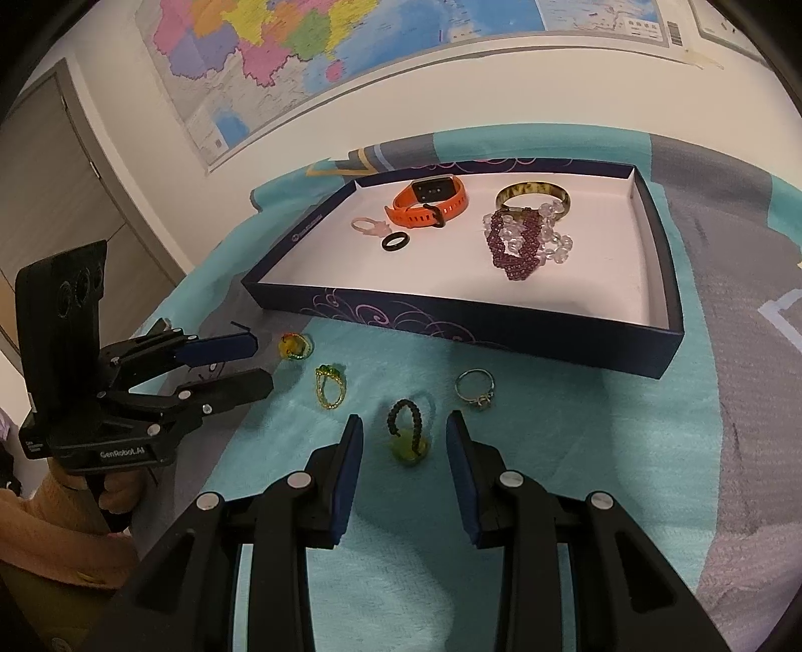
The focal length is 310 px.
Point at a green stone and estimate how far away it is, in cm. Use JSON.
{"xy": [399, 444], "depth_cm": 12.5}
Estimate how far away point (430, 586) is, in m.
0.088
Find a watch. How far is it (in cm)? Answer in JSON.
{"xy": [444, 204], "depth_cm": 22.3}
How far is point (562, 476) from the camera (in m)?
0.098
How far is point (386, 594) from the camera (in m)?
0.090
